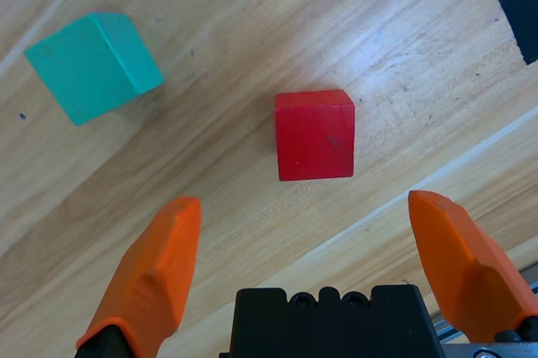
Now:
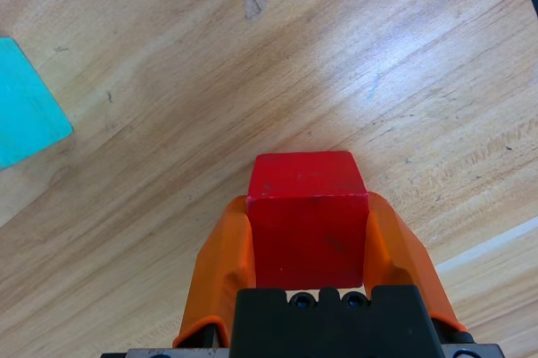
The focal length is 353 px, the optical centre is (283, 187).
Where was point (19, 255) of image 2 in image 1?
[116, 185]
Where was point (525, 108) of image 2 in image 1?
[486, 43]
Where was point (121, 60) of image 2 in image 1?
[202, 25]
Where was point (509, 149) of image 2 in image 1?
[477, 75]
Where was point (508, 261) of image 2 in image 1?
[486, 166]
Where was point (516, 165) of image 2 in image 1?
[484, 87]
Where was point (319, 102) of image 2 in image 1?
[341, 48]
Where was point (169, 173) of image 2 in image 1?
[233, 109]
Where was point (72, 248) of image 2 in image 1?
[157, 176]
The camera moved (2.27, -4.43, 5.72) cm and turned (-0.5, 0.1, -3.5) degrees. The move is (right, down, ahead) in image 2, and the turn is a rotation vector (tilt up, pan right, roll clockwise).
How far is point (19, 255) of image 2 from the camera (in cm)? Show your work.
Match in image 1: (116, 185)
Lens distortion: small
Corrected for the turn = (116, 185) rotated by (0.5, -0.1, 3.5) degrees = (116, 172)
Parallax in x = 116 - 19 = 97 px
Pixels from centre = 116 - 283 = -167 px
Depth = (focal length · move right - pixels from centre · move ahead) / parallax = (353 · 2.27 - (-167) · 5.72) / 97 = (801.31 - (-955.24)) / 97 = 1756.55 / 97 = 18.1 cm
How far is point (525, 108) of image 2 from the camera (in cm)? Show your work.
Match in image 1: (486, 43)
Lens distortion: small
Corrected for the turn = (486, 43) rotated by (0.5, -0.1, 3.5) degrees = (494, 52)
Parallax in y = 52 - 108 = -56 px
Pixels from centre = 52 - 187 = -135 px
Depth = (focal length · move down - pixels from centre · move ahead) / parallax = (353 · (-4.43) - (-135) · 5.72) / (-56) = (-1563.79 - (-772.2)) / (-56) = -791.59 / (-56) = 14.1 cm
